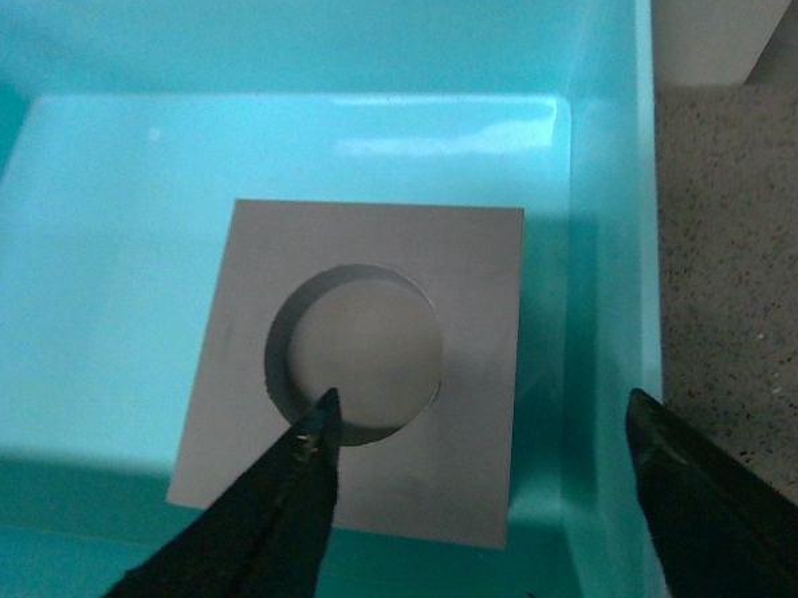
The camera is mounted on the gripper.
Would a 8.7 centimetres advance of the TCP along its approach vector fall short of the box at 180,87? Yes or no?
Yes.
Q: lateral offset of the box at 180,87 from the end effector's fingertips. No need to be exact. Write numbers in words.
Left fourteen centimetres.
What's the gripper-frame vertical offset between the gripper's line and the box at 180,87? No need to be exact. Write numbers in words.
Up two centimetres.
